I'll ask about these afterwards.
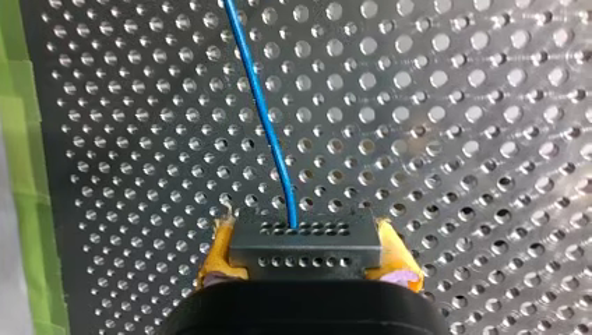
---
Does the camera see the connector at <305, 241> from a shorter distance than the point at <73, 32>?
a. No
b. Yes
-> b. Yes
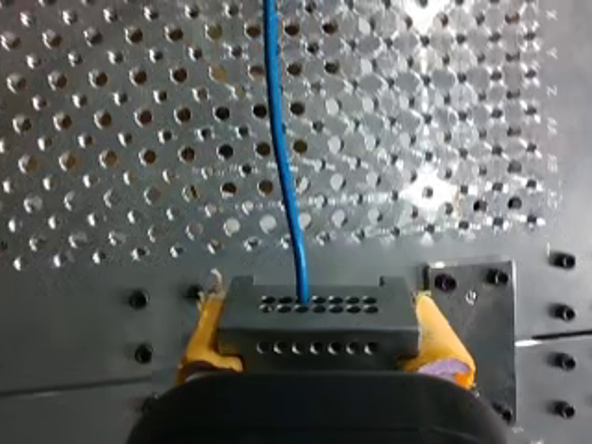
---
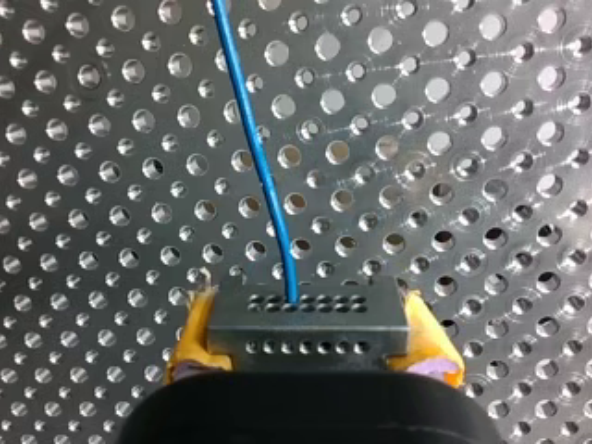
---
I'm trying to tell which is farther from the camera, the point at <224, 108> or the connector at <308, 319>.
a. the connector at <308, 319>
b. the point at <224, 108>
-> b. the point at <224, 108>
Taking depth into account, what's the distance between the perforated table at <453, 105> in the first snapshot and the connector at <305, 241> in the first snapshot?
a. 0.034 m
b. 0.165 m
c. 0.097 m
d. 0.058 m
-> b. 0.165 m
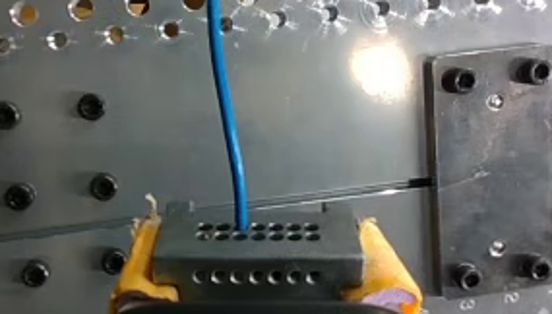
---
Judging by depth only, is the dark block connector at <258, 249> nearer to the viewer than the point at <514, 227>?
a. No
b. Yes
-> b. Yes
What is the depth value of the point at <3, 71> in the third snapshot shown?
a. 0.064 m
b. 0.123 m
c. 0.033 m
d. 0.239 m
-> d. 0.239 m
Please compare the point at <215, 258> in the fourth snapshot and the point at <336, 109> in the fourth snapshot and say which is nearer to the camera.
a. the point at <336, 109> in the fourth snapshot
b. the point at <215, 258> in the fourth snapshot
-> b. the point at <215, 258> in the fourth snapshot
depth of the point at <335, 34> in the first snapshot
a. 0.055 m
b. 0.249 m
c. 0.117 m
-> b. 0.249 m
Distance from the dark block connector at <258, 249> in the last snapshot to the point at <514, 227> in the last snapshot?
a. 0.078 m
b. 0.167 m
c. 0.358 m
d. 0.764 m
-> b. 0.167 m
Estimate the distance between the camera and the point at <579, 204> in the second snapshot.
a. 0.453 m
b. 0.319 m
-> b. 0.319 m
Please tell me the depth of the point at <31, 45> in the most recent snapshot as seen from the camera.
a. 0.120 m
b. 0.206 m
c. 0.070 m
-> b. 0.206 m
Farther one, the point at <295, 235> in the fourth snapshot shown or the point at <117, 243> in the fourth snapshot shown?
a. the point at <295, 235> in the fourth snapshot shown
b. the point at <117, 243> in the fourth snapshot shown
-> b. the point at <117, 243> in the fourth snapshot shown
